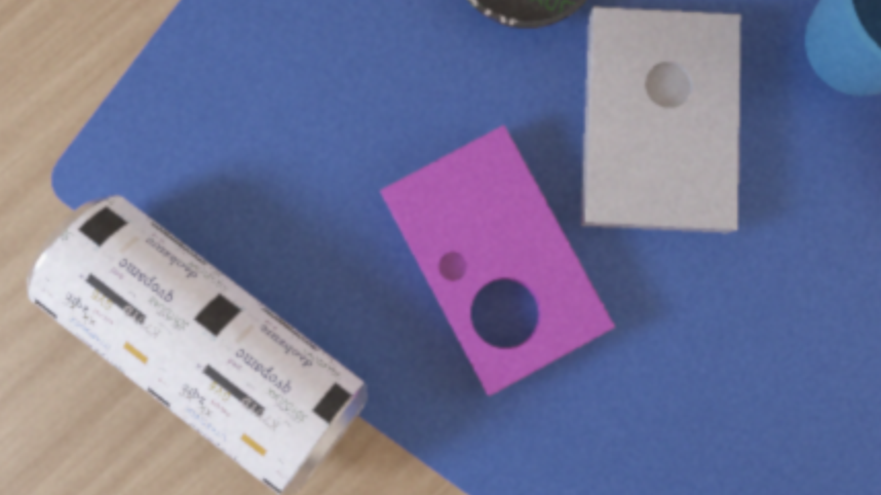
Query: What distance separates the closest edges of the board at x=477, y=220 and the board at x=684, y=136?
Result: Roughly 1.0 cm.
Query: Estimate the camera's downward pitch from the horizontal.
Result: Roughly 86 degrees.
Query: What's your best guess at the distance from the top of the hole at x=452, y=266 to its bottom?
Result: Roughly 0.5 cm.
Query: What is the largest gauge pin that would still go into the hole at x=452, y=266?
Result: Roughly 1.2 cm.
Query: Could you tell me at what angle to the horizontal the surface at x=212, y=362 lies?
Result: Roughly 3 degrees.
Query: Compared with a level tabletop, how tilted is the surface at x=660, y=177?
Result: Roughly 0 degrees.
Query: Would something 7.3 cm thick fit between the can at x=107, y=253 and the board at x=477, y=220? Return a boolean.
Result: False
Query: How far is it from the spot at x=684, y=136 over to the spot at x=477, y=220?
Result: Roughly 9.4 cm.
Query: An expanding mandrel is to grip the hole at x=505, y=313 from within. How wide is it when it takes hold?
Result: Roughly 2.9 cm.
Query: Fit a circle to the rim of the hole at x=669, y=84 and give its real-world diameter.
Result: Roughly 2.0 cm.
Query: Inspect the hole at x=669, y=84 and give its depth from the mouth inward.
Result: Roughly 0.5 cm.
